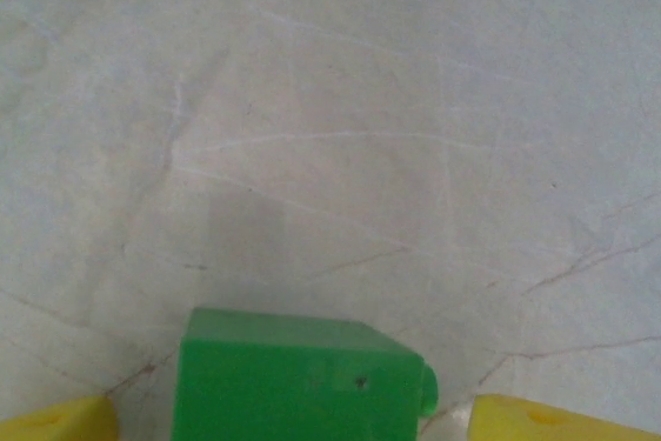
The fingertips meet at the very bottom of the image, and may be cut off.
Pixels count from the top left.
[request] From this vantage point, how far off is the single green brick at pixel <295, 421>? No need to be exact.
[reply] The z-distance from the camera to the single green brick at pixel <295, 421> is 69mm.
